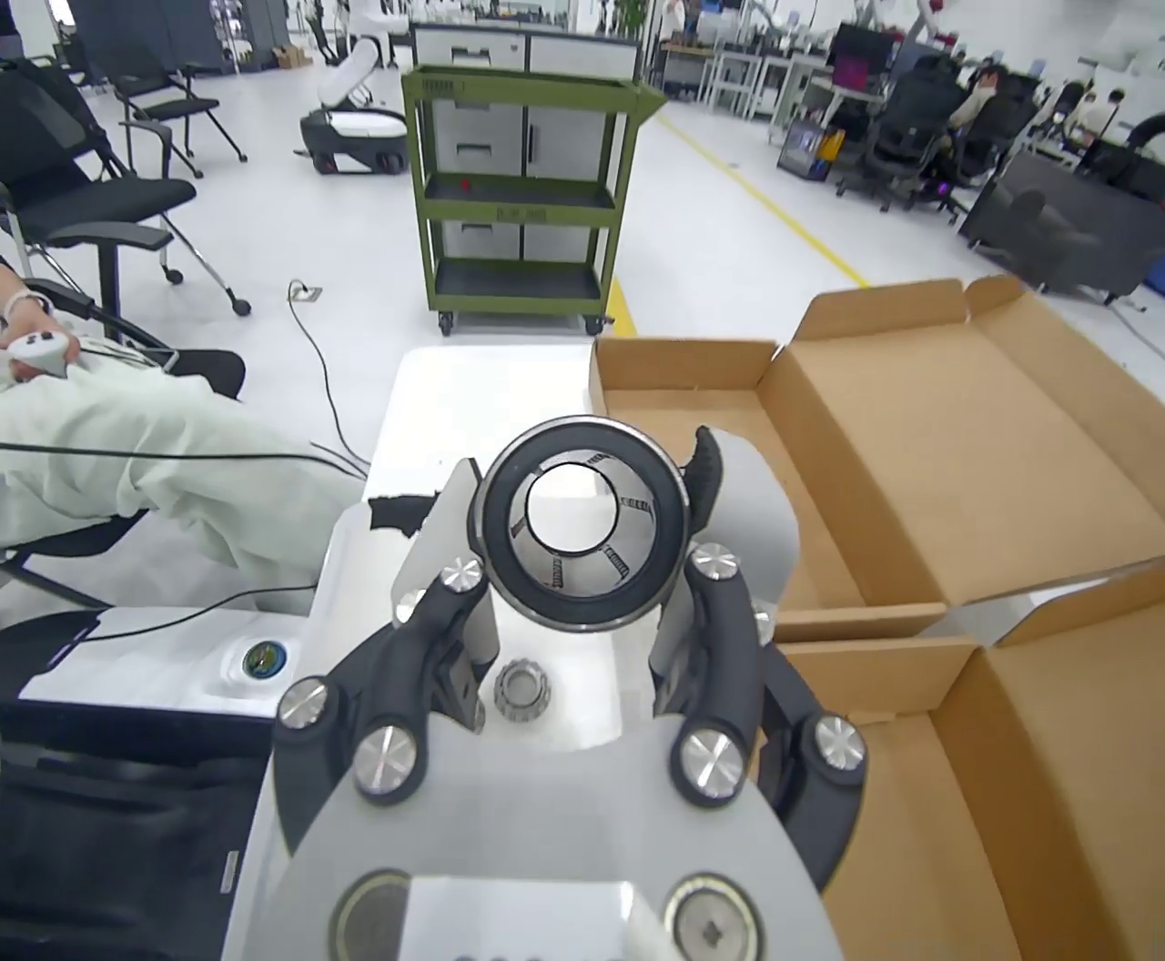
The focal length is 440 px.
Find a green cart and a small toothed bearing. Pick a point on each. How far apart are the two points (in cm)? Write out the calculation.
Green cart: at (526, 200), depth ≈ 140.7 cm
Small toothed bearing: at (522, 689), depth ≈ 29.1 cm
Offset across the image ≈ 101.6 cm
Depth offset = 140.7 - 29.1 = 111.6 cm
Distance = sqrt(offset across the image^2 + depth offset^2) = sqrt(101.6^2 + 111.6^2) = 150.9 cm
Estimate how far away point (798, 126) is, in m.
3.353
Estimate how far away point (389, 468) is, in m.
0.430
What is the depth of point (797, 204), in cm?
297.6
